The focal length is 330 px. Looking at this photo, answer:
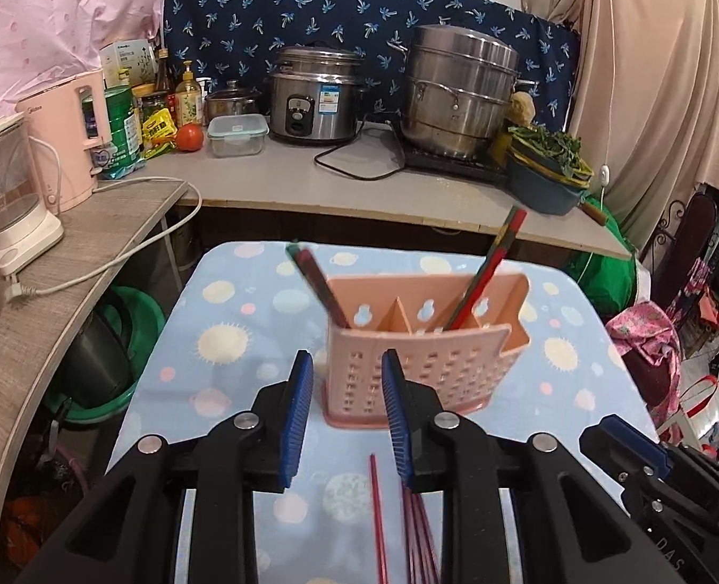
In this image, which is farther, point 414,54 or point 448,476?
point 414,54

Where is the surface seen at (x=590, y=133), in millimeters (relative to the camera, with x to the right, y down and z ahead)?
(802, -524, 815)

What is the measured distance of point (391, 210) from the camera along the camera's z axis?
57.5 cm

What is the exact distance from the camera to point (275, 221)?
26.08 inches

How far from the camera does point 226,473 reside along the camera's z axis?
60 mm

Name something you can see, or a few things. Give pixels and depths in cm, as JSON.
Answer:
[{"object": "pink perforated utensil holder", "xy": [420, 359], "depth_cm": 23.7}, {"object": "counter", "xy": [345, 183], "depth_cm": 63.5}, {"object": "dark chopstick", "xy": [319, 284], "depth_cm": 17.1}, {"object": "rice cooker", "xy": [313, 98], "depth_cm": 68.0}, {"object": "steel steamer pot", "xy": [457, 87], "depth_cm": 59.8}, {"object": "blue planet-print table", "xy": [218, 353], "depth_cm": 35.2}]

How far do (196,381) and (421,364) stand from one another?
24.2cm

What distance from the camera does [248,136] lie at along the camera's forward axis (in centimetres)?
65.4

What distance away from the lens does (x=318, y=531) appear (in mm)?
226

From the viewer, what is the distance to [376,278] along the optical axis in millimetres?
262

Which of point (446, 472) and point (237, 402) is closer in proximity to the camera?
point (446, 472)

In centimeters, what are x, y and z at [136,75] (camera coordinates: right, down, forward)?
(-69.4, -66.8, 66.9)

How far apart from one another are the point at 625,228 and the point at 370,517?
4.775ft

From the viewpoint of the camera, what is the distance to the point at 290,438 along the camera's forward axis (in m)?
0.079

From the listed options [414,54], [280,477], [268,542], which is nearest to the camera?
[280,477]

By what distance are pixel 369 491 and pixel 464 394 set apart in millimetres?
130

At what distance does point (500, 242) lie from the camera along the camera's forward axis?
0.845ft

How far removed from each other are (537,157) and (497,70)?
218 mm
